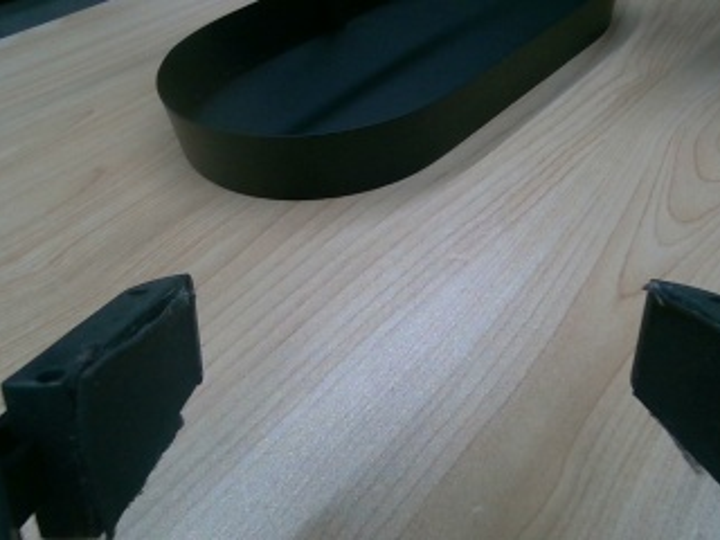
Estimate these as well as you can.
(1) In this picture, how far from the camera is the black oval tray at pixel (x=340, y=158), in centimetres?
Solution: Approx. 19.2cm
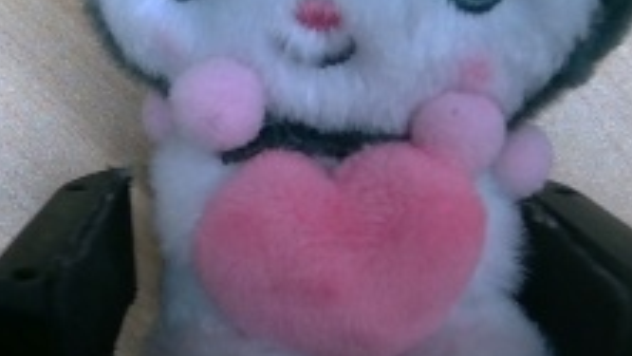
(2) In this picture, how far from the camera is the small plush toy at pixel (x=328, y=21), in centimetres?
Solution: Approx. 6.5cm
